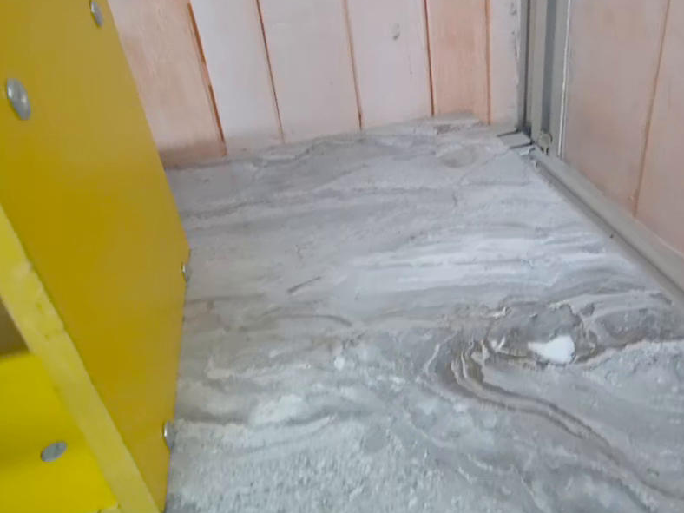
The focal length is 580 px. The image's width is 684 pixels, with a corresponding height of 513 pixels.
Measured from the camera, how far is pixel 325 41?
19.76 inches

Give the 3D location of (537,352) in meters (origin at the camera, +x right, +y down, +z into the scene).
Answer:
(0.094, 0.043, 0.266)

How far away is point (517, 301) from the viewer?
0.986 ft

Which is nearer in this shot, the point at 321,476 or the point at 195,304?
the point at 321,476

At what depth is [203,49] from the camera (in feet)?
1.63

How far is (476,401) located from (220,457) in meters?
0.11

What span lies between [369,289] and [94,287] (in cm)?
15.3

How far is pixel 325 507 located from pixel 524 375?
105 millimetres

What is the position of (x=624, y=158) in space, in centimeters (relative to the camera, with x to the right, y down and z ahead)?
(22.3, -7.1, 44.1)

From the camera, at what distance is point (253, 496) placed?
0.747 feet

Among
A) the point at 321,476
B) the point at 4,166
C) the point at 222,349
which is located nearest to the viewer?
the point at 4,166

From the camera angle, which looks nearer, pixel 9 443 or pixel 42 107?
pixel 42 107

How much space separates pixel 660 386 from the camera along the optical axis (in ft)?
0.77

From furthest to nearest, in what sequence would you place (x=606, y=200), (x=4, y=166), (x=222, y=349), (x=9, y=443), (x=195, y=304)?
(x=606, y=200), (x=195, y=304), (x=222, y=349), (x=9, y=443), (x=4, y=166)

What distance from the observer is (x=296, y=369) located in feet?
0.94

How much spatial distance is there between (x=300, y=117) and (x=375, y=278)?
0.23 m

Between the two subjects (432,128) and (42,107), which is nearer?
(42,107)

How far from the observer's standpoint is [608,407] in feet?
0.76

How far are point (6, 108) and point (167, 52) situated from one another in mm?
331

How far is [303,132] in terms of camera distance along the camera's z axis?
1.753 feet

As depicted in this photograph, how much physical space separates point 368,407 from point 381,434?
0.058 ft

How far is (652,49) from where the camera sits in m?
0.39

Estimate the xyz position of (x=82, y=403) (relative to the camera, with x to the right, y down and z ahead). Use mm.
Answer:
(-83, 46, 199)
